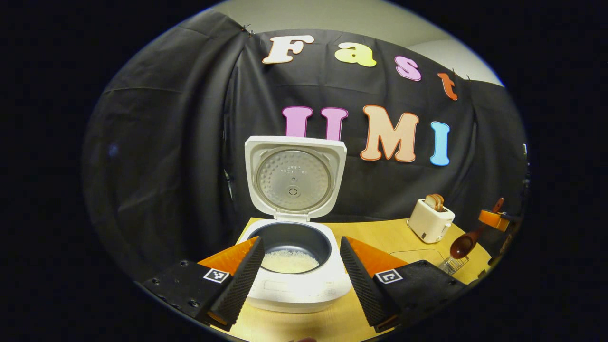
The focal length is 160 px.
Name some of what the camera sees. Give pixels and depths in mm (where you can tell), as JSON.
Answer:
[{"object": "wooden table", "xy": [380, 232], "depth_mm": 554}, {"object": "spoon", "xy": [462, 244]}, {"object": "rice cooker", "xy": [297, 266], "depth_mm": 319}, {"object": "clear container", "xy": [454, 264]}]

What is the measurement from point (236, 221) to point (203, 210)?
0.22 m

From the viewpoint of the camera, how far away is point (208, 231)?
1.794 feet

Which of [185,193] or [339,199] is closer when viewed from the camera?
[185,193]

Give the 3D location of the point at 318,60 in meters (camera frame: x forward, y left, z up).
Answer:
(0.525, -0.072, 0.616)

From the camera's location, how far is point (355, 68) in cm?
52.0

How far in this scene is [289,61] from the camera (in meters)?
0.54

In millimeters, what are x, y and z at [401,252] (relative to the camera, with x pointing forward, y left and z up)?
(405, -364, -333)

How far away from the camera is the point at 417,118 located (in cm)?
56.2

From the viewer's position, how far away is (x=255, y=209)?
2.244 ft

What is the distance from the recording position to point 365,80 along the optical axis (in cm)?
53.6

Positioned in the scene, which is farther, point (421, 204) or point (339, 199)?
point (339, 199)

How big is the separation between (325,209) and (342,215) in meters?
0.42

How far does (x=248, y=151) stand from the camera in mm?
304

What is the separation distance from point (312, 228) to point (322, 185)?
12.9cm

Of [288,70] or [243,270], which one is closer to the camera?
[243,270]

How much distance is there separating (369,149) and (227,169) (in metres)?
0.65

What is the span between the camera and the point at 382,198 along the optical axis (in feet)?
2.29
